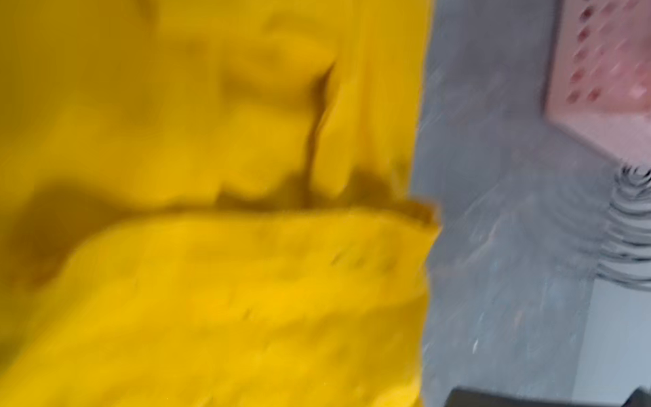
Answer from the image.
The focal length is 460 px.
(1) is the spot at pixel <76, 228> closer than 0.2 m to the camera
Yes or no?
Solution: yes
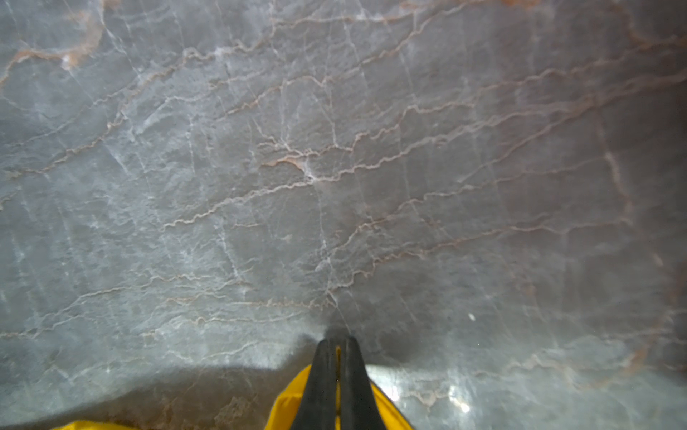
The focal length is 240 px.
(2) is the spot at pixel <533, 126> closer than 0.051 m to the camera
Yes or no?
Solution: no
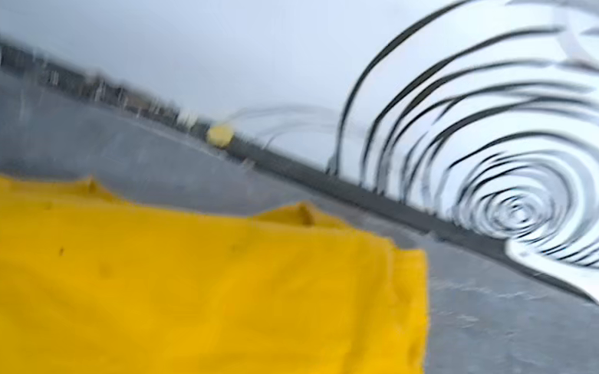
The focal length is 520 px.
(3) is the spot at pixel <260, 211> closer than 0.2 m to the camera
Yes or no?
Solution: no
